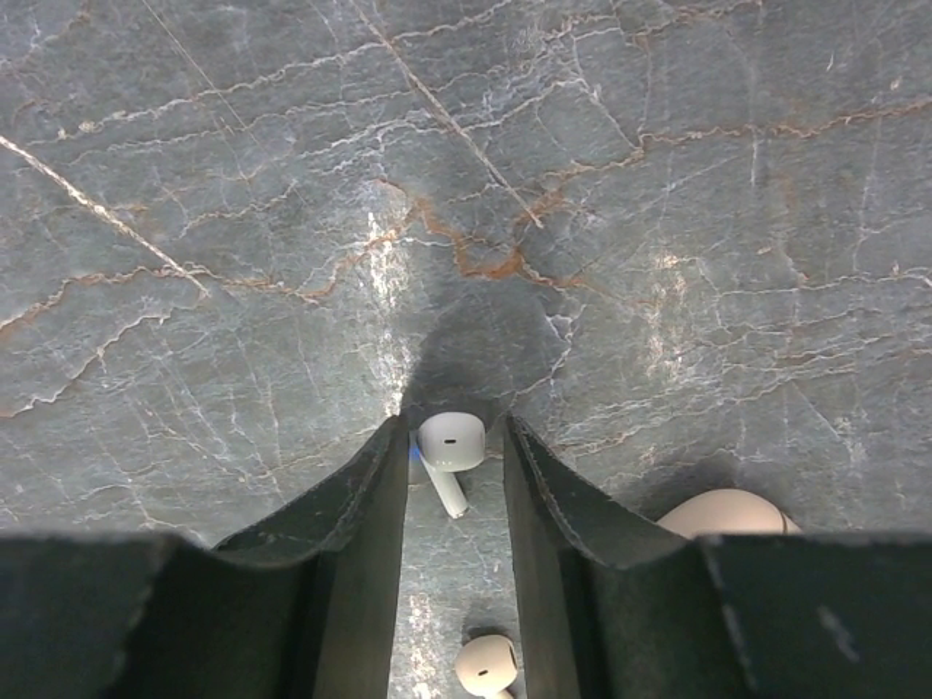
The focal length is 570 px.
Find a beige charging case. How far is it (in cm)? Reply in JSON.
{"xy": [728, 513], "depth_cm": 13.6}
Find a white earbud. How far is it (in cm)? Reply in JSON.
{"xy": [449, 444], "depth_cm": 14.7}
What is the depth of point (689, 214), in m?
0.132
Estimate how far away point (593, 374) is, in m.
0.145
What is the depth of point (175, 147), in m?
0.141
